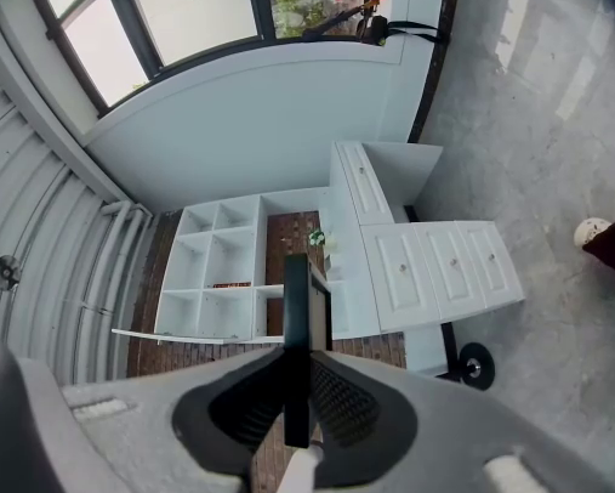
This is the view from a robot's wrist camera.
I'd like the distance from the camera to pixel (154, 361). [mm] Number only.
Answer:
1045
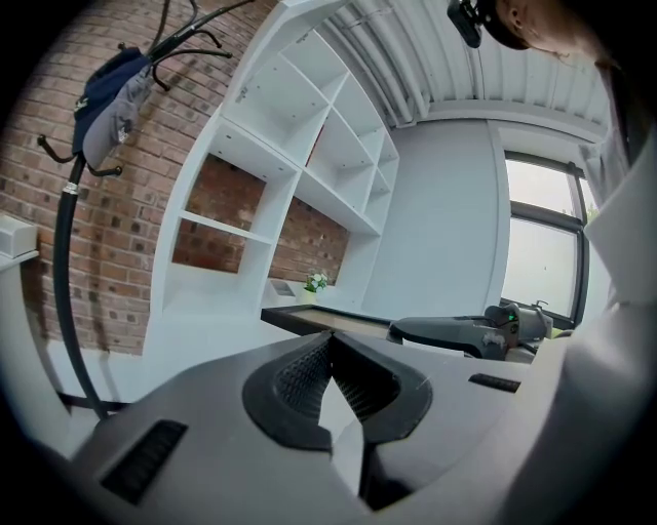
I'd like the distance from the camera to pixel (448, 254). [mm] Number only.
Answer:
997
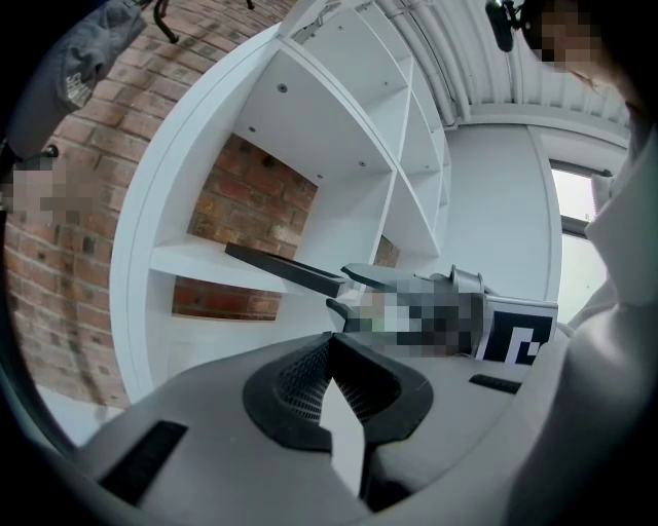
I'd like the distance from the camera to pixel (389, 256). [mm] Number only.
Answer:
1009
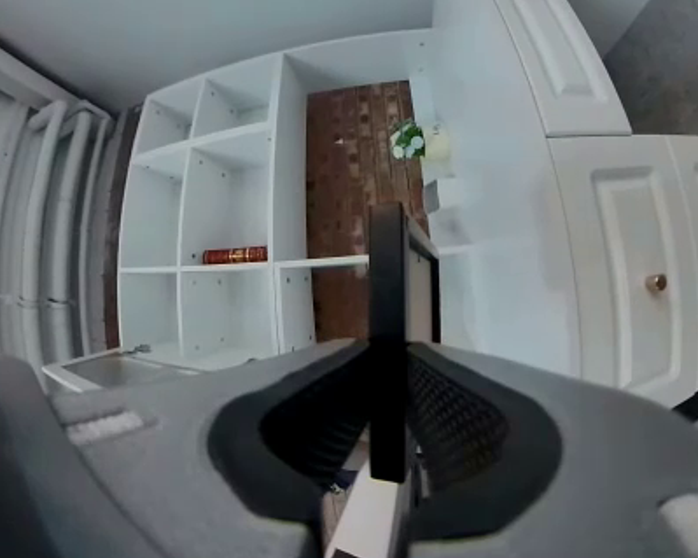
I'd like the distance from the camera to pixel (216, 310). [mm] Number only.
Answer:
963
